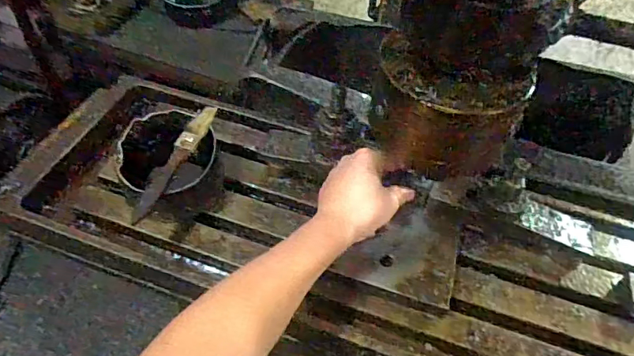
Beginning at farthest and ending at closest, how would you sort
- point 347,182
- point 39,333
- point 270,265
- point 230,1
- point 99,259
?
point 230,1 → point 99,259 → point 39,333 → point 347,182 → point 270,265

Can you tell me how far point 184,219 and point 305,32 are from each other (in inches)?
14.43

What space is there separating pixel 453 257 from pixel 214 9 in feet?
4.050

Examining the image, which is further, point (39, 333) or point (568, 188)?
point (568, 188)

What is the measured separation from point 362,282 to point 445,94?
0.651ft

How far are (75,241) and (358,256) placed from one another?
0.302 m

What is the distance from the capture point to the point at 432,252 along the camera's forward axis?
0.485 m

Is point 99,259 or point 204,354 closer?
point 204,354

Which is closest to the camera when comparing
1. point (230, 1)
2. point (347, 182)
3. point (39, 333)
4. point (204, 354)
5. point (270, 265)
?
point (204, 354)

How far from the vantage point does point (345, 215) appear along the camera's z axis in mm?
422

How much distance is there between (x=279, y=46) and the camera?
0.728 metres

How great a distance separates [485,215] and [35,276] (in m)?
0.459

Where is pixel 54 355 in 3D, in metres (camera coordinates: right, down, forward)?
(-0.267, 0.180, 0.510)

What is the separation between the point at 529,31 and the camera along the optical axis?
357 millimetres

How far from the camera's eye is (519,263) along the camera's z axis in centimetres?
50.6

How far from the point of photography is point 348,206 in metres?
0.429

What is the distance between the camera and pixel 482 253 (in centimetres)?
50.6

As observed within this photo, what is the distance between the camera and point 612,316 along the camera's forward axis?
1.580 feet

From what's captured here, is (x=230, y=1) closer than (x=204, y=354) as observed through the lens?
No

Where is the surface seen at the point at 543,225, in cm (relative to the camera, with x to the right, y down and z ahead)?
(22.4, 4.6, 48.6)

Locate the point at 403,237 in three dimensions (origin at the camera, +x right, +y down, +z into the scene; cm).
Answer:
(8.7, 5.9, 49.4)

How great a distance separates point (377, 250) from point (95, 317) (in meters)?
0.319

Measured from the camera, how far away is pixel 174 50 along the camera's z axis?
1781mm
